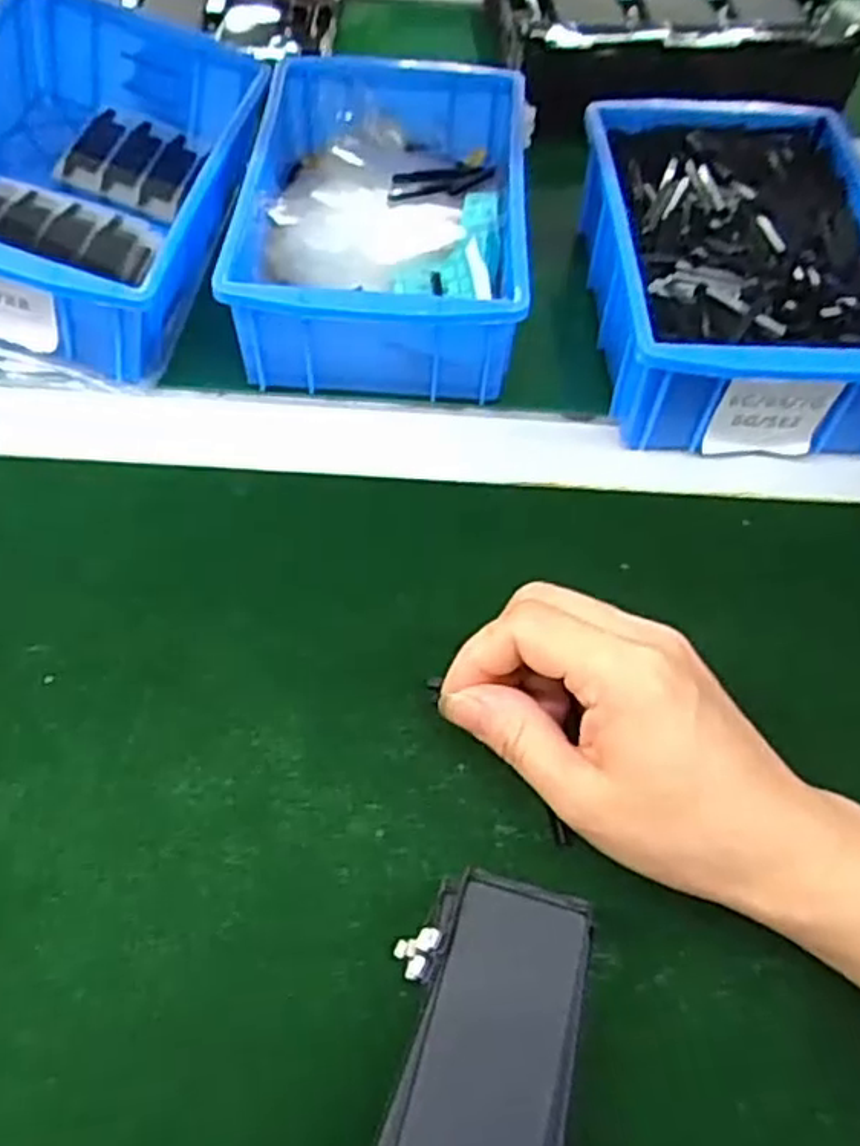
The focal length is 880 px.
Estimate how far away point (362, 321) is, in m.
0.421
